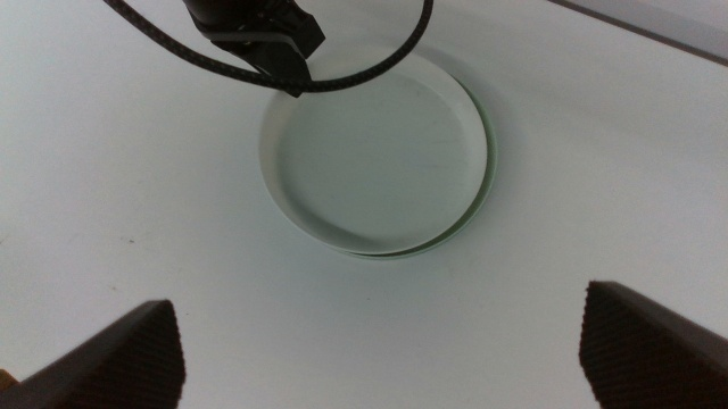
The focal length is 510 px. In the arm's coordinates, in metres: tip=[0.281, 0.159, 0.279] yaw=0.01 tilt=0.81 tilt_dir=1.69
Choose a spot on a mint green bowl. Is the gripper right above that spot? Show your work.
Mint green bowl: at (486, 186)
Where the gripper would land: below the image
Offset right in the image ≈ 0.063 m
Offset up in the image ≈ 0.176 m
Image right, in the arm's axes = (cos(yaw), sin(yaw)) = (cos(0.01), sin(0.01)) = (1.000, 0.010)
Image up, in the arm's axes = (-sin(yaw), cos(yaw)) = (-0.010, 1.000)
Move = offset right × image right + offset up × image up = 0.063 × (1.000, 0.010) + 0.176 × (-0.010, 1.000) = (0.061, 0.177) m
Goal = tip + move = (0.281, 0.159) + (0.061, 0.177) = (0.342, 0.336) m
Length of the move = √(0.061² + 0.177²) = 0.187 m
Lined up (within 0.02 m)? 0.187 ≥ 0.02, so no
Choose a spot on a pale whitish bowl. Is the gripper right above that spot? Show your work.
Pale whitish bowl: at (382, 153)
Where the gripper would land: below the image
Offset right in the image ≈ -0.021 m
Offset up in the image ≈ 0.213 m
Image right, in the arm's axes = (cos(yaw), sin(yaw)) = (cos(0.01), sin(0.01)) = (1.000, 0.010)
Image up, in the arm's axes = (-sin(yaw), cos(yaw)) = (-0.010, 1.000)
Move = offset right × image right + offset up × image up = -0.021 × (1.000, 0.010) + 0.213 × (-0.010, 1.000) = (-0.023, 0.213) m
Goal = tip + move = (0.281, 0.159) + (-0.023, 0.213) = (0.258, 0.372) m
Length of the move = √((-0.023)² + 0.213²) = 0.214 m
Lined up (within 0.02 m)? 0.214 ≥ 0.02, so no
